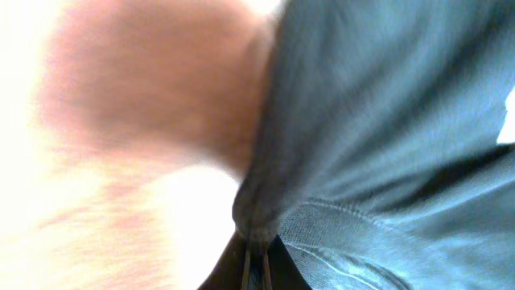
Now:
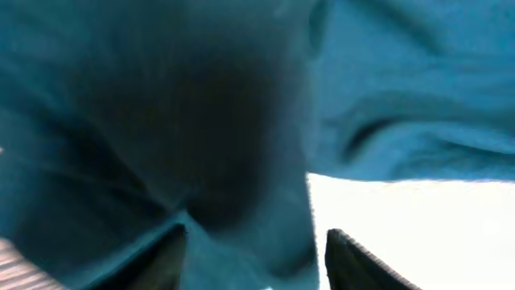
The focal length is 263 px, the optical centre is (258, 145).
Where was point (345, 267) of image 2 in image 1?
on the gripper
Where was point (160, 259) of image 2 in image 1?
on the gripper
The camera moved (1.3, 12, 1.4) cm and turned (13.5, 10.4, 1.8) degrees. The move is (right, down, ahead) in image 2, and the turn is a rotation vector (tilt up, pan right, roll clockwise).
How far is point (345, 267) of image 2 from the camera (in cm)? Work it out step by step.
Match in image 1: it moves with the camera, so can't triangulate
Depth by eye ≈ 7.0 cm
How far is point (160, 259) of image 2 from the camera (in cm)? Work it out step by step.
Match in image 1: it moves with the camera, so can't triangulate
Depth by eye ≈ 6.7 cm
